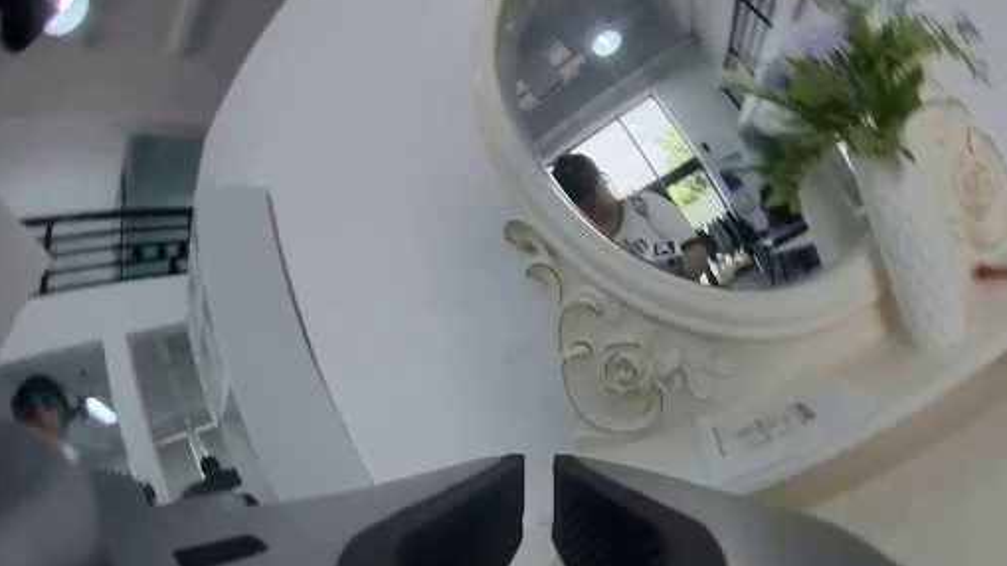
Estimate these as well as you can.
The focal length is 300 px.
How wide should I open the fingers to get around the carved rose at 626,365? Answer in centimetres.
roughly 5.9 cm
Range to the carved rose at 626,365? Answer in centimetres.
roughly 32.4 cm
